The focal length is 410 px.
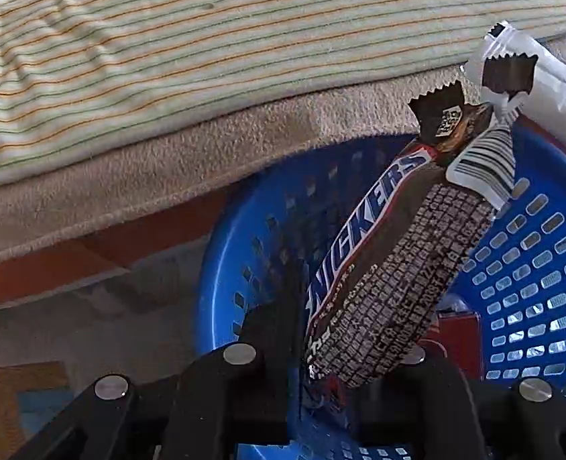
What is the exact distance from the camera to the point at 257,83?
16.3 cm

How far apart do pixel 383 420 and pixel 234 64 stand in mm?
156

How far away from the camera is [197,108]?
0.160 m

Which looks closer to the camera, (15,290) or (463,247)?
(463,247)

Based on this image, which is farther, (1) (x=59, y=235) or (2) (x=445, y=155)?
(1) (x=59, y=235)

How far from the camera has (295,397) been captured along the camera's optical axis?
0.077 m

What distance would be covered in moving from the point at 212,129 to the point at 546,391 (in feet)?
0.478

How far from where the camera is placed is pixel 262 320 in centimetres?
9.8

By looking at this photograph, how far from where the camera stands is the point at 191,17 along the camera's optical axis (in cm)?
18.8

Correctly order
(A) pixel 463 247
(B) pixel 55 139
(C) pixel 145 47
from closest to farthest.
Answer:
(A) pixel 463 247 < (B) pixel 55 139 < (C) pixel 145 47

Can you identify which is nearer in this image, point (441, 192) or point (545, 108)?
point (441, 192)

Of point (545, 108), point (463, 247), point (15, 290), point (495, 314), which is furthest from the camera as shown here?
point (495, 314)

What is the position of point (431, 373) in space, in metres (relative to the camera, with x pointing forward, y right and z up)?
(0.073, 0.028, -0.029)

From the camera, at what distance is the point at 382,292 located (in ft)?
0.241

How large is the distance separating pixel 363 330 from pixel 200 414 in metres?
0.034

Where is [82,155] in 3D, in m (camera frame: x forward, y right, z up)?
(0.159, -0.086, 0.029)

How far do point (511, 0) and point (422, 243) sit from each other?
0.688ft

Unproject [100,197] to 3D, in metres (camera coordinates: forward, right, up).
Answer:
(0.163, -0.077, 0.012)

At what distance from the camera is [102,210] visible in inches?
6.44

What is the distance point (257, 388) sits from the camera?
0.256ft

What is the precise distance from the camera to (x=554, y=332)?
25.2cm

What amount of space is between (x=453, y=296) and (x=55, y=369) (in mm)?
459

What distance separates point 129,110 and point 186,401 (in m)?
0.132
